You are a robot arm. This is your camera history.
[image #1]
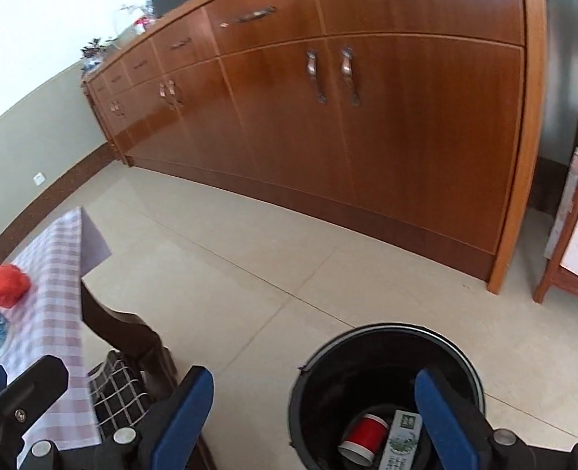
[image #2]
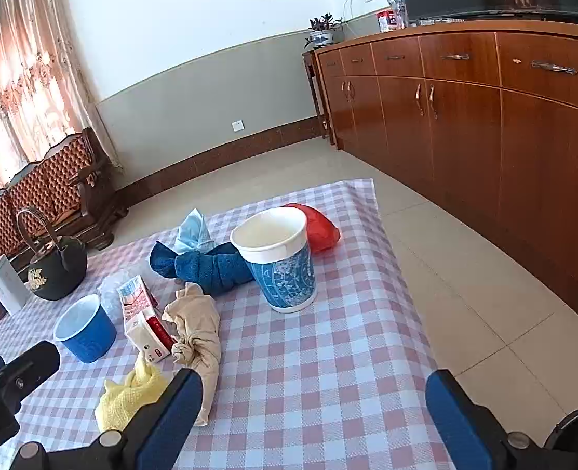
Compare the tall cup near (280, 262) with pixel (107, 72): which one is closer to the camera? the tall cup near (280, 262)
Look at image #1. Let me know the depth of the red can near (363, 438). 17.4 in
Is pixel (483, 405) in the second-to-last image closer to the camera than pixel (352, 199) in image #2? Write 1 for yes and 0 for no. 1
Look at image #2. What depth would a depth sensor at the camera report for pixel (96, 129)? 87.8 in
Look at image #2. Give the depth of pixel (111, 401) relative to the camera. 7.7 in
